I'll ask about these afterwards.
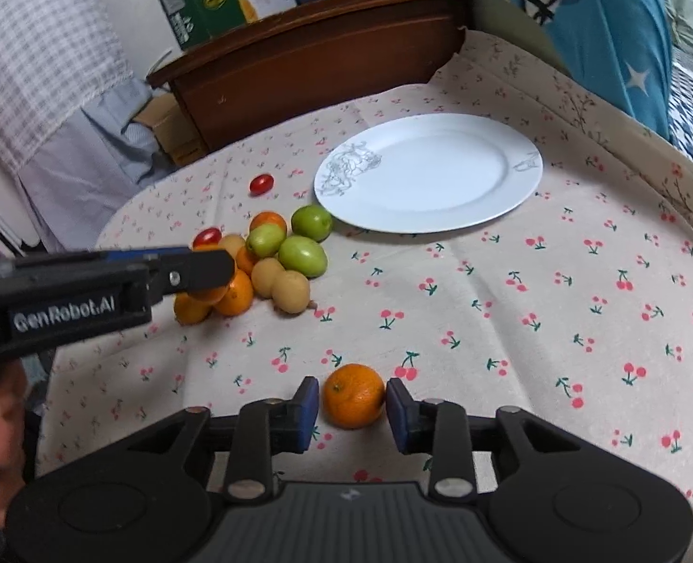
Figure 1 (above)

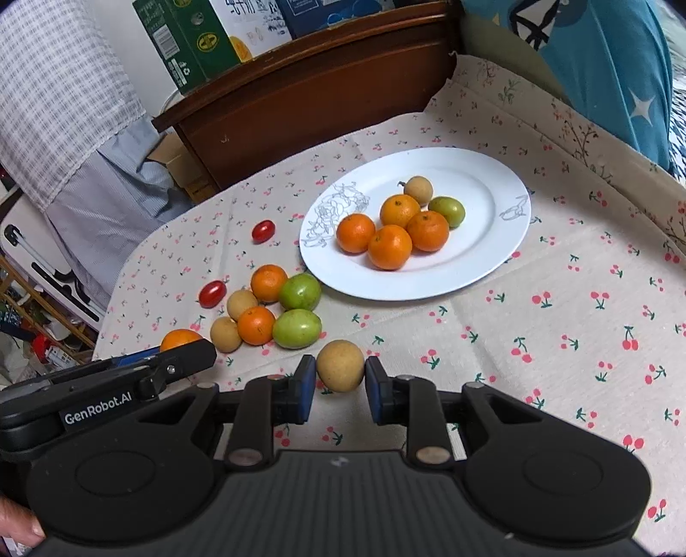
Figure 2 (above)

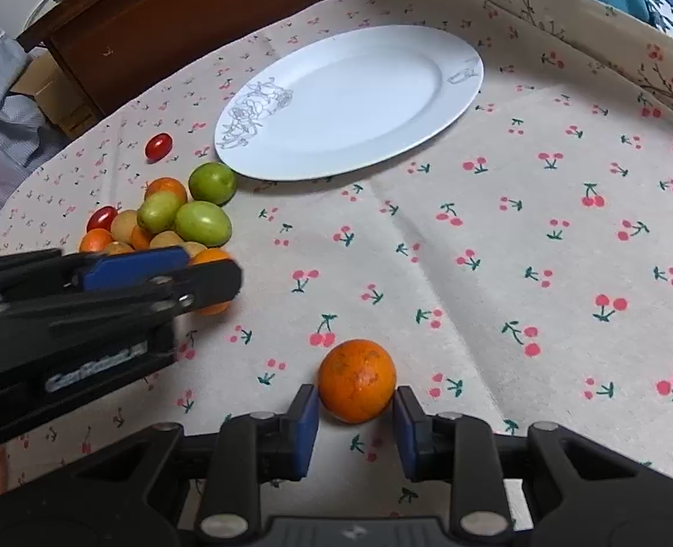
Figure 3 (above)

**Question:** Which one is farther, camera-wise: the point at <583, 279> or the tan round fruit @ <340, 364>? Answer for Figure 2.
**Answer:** The point at <583, 279>

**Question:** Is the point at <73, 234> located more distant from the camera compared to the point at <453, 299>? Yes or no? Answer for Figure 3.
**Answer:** Yes

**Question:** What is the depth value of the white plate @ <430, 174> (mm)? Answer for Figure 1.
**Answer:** About 298 mm

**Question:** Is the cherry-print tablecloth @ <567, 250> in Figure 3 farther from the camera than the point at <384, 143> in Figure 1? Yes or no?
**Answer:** No

